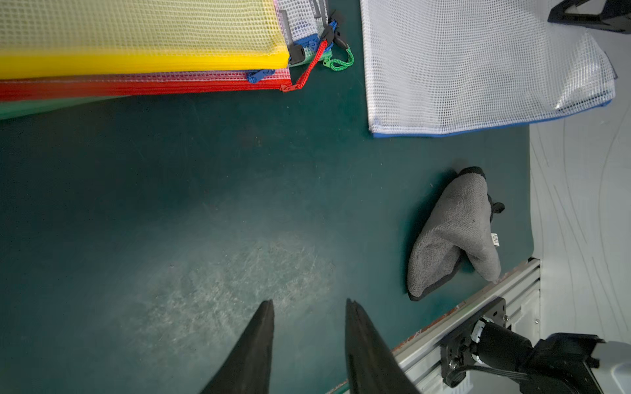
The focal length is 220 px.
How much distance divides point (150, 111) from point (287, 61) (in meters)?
0.106

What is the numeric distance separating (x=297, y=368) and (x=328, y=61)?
285 millimetres

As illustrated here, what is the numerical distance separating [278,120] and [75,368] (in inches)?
8.49

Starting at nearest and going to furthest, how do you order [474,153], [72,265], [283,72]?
[72,265]
[283,72]
[474,153]

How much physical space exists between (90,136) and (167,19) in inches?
3.50

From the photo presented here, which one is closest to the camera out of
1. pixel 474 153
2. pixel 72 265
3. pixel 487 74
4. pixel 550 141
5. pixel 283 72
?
pixel 72 265

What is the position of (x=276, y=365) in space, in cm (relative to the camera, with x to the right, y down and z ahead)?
(-3.4, 15.2, 20.7)

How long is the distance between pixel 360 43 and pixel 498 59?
0.198m

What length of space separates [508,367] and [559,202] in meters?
0.366

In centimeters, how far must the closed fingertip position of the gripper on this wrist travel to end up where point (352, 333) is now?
1.9

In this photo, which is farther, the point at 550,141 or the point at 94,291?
the point at 550,141

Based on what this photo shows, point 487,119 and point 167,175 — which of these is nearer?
point 167,175

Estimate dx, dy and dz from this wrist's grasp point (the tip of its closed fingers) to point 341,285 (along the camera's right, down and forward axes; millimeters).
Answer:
(30, 43, 145)

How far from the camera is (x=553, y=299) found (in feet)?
1.698

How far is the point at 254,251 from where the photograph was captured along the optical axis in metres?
0.194

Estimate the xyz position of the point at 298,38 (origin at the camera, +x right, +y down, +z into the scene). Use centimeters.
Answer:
(-1.4, -12.8, 19.5)

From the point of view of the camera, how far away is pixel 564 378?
272mm

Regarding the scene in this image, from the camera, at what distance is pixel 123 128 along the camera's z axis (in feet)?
0.488

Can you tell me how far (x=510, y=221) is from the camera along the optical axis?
1.448 feet

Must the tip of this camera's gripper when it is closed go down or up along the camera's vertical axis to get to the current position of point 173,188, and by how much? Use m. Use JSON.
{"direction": "up", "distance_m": 0.054}

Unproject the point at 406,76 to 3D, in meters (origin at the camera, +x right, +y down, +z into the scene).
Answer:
(0.114, -0.135, 0.273)

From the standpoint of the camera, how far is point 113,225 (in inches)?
5.82

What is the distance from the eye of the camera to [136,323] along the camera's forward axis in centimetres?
15.5

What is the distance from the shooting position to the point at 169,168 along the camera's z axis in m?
0.162

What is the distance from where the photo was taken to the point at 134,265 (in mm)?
154

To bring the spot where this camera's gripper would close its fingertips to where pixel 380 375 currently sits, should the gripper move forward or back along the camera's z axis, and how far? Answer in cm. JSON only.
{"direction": "back", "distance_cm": 3.7}

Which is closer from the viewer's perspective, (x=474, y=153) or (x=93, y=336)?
(x=93, y=336)
